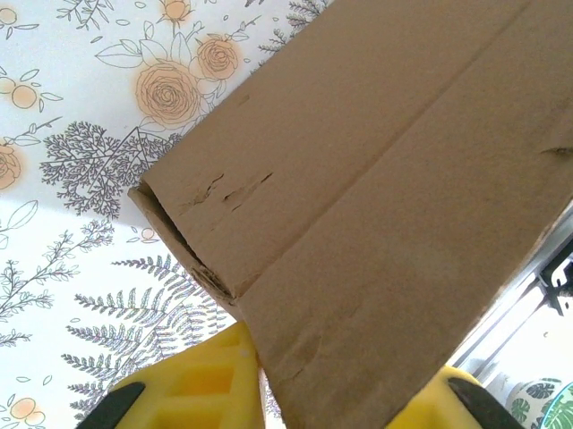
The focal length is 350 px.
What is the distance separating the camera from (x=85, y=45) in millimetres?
203

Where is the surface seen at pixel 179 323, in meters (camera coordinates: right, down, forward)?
(-0.076, 0.075, 0.240)

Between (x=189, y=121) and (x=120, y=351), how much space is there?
158 millimetres

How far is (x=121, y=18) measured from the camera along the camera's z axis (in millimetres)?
209

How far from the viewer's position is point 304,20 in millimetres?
254

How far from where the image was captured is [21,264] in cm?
20.1

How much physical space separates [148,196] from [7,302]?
10.0cm

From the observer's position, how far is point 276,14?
0.806 ft

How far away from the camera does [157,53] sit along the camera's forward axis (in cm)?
21.9

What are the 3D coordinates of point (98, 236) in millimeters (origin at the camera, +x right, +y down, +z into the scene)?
(-119, 13, 215)

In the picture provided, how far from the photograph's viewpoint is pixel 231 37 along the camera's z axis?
0.235m

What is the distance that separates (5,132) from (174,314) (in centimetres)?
14.6

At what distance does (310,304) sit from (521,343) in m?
0.415

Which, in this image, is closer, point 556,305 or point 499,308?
point 499,308

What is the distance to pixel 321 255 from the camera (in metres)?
0.096

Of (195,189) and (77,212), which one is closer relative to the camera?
(195,189)

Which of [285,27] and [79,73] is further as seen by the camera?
[285,27]
